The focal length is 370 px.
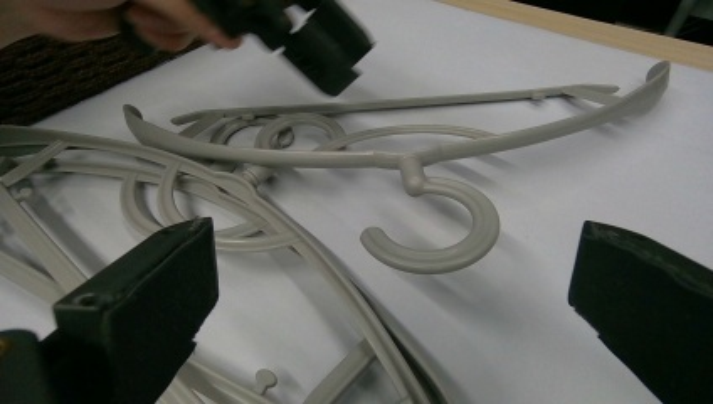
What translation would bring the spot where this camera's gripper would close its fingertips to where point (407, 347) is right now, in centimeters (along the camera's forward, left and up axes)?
(6.2, -1.6, -6.3)

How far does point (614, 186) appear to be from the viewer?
0.234 metres

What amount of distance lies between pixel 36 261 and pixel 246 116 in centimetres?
17.2

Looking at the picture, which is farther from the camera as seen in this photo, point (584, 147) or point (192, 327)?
point (584, 147)

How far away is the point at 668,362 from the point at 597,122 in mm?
241

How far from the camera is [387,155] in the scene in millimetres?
243

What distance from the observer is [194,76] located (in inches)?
14.25

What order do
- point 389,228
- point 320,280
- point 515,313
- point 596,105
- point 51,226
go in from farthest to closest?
point 596,105, point 51,226, point 389,228, point 320,280, point 515,313

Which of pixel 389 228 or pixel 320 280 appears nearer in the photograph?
pixel 320 280

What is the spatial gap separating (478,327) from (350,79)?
0.150 metres

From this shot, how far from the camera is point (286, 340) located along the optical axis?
18.5cm

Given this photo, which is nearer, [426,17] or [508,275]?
[508,275]

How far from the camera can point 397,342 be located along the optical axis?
0.580 ft

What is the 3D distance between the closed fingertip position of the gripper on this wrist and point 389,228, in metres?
0.114

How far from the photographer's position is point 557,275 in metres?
0.197

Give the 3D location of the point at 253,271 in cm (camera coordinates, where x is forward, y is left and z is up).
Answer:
(21.3, 6.0, -4.1)

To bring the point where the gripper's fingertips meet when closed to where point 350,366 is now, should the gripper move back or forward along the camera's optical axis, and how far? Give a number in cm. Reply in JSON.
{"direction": "forward", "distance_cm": 6.0}

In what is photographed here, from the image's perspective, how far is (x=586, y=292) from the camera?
8.3cm

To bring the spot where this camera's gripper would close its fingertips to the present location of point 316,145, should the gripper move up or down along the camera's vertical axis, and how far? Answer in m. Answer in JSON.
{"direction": "up", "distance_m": 0.049}

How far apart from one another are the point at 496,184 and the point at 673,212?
10.1cm

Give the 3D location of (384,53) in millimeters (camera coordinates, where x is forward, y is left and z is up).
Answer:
(363, -28, 148)

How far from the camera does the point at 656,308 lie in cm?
6.9

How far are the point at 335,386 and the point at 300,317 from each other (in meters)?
0.040

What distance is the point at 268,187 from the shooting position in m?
0.255

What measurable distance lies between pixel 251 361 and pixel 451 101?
0.786ft

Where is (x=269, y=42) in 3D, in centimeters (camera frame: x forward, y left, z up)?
(19.1, 4.5, 8.3)

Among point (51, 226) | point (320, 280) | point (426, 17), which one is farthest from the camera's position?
point (426, 17)
